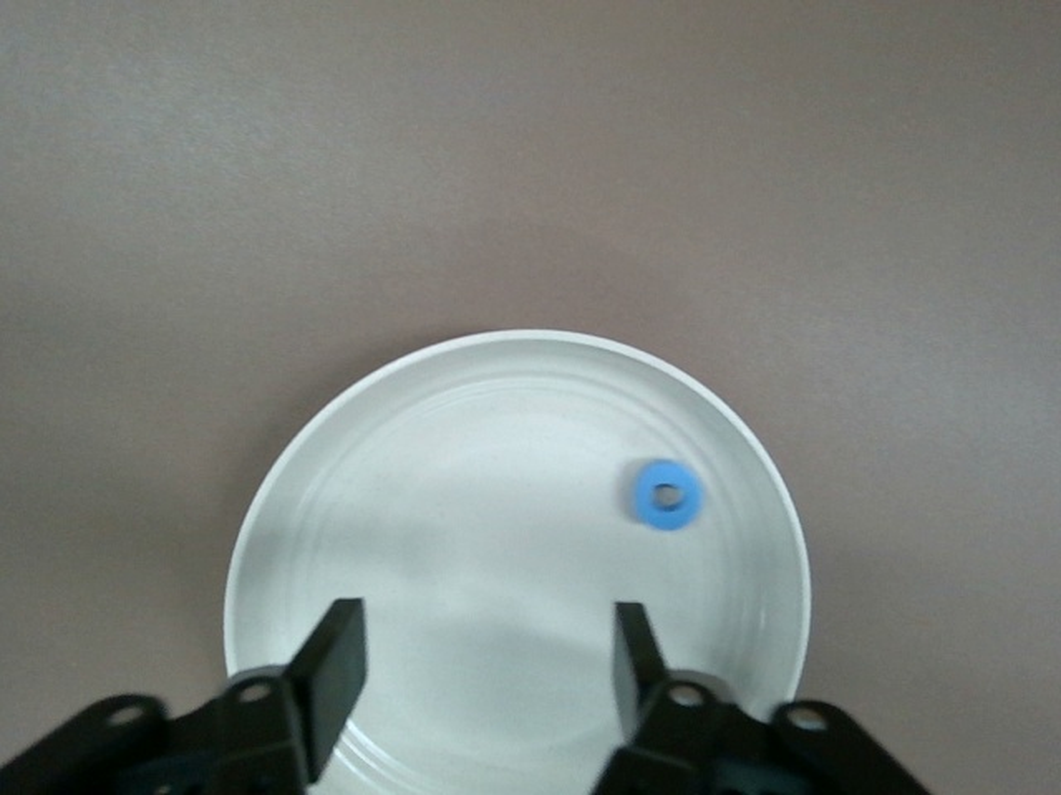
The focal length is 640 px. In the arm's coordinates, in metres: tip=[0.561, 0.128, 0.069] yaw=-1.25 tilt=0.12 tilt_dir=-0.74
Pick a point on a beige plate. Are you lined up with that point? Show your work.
Beige plate: pixel (415, 431)
Where the gripper would land: (483, 556)
Gap right in the image ≈ -0.022 m
Gap up in the image ≈ 0.046 m
Image right, in the arm's axes = (cos(yaw), sin(yaw)) = (cos(-1.25), sin(-1.25)) = (0.315, -0.949)
Image up, in the arm's axes = (-sin(yaw), cos(yaw)) = (0.949, 0.315)
Move = gap right · image right + gap up · image up = -0.022 · (0.315, -0.949) + 0.046 · (0.949, 0.315) = (0.037, 0.035) m
Target = tip + move = (0.561, 0.128) + (0.037, 0.035) = (0.598, 0.163) m
Length of the move = √(0.037² + 0.035²) = 0.051 m
Lined up (within 0.02 m)? 0.051 ≥ 0.02, so no
